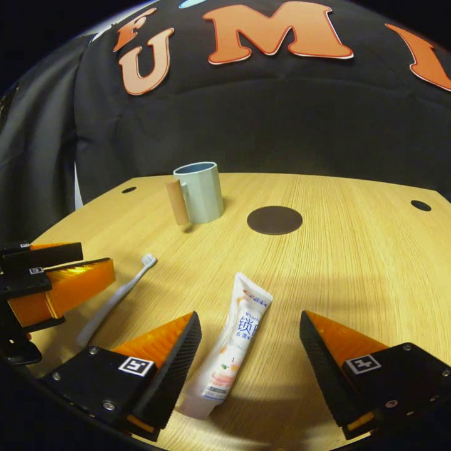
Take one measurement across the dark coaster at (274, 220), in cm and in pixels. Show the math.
True size: about 8.6 cm
Edge pixels: (247, 220), (302, 220)
Apparent size = 302 - 247 = 55 px
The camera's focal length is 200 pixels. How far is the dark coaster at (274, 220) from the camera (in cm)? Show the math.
Distance = focal length * true size / apparent size = 200 * 8.6 / 55 = 31.3 cm
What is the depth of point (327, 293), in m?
0.182
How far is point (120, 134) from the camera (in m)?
0.571
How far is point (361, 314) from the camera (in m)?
0.152
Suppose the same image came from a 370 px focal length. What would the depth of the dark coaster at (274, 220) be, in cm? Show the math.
Distance = focal length * true size / apparent size = 370 * 8.6 / 55 = 57.9 cm
